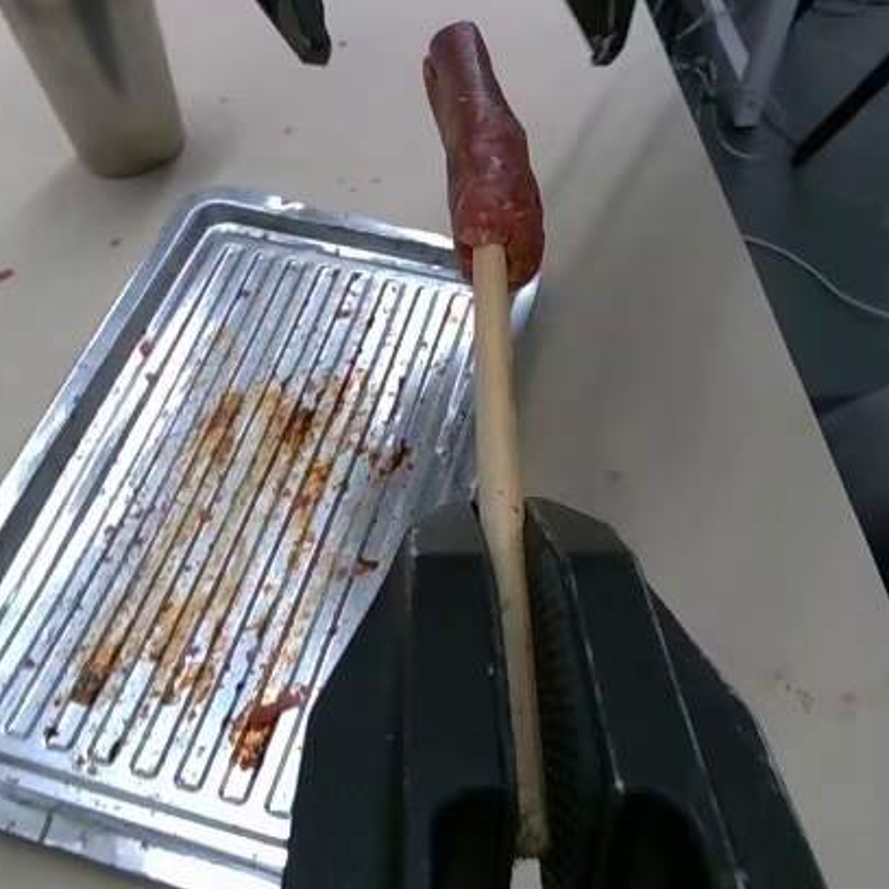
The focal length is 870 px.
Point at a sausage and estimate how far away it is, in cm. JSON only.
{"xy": [493, 192], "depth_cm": 13.3}
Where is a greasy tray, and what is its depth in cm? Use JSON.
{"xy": [101, 683], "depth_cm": 22.0}
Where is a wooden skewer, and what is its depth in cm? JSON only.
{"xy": [497, 465], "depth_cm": 10.1}
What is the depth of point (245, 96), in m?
0.37
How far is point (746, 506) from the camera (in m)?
0.24
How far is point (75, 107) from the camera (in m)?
0.32
